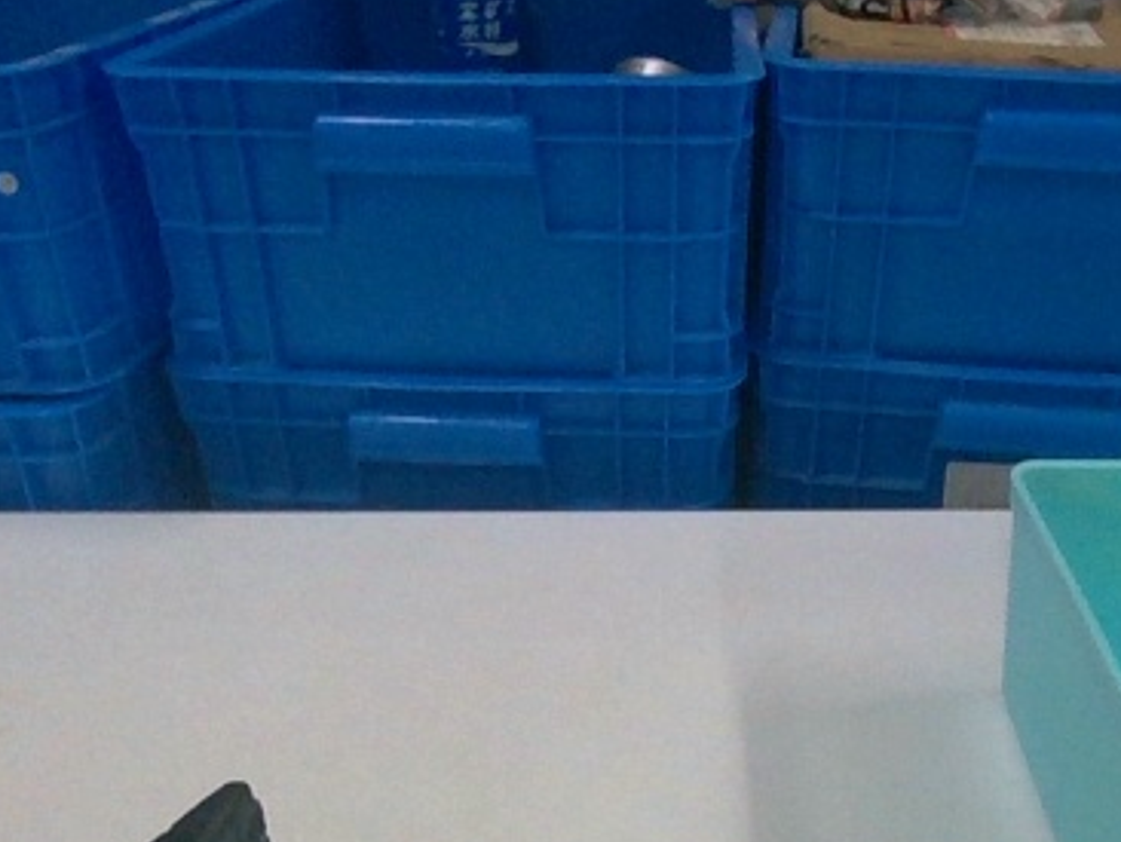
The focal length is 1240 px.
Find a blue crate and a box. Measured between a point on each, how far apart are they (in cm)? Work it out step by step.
Blue crate: at (375, 212), depth: about 61.2 cm
Box: at (978, 215), depth: about 63.9 cm
Difference across the image: about 30.5 cm
Depth difference = 63.9 - 61.2 = 2.7 cm
Distance = sqrt(difference across the image^2 + depth difference^2) = sqrt(30.5^2 + 2.7^2) = 30.6 cm
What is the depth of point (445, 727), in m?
0.49
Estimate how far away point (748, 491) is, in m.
0.76
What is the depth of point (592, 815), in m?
0.45
